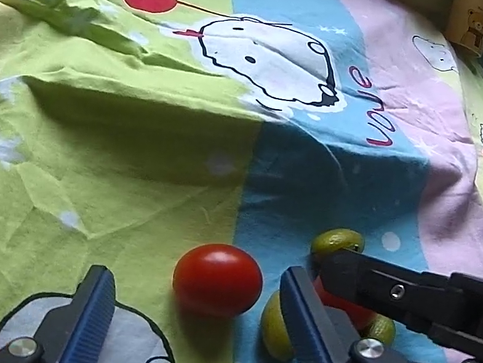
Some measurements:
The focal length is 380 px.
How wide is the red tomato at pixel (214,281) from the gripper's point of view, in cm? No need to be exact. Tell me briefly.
Roughly 3 centimeters.

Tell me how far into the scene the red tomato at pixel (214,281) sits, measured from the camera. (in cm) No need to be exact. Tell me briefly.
About 13 centimeters.

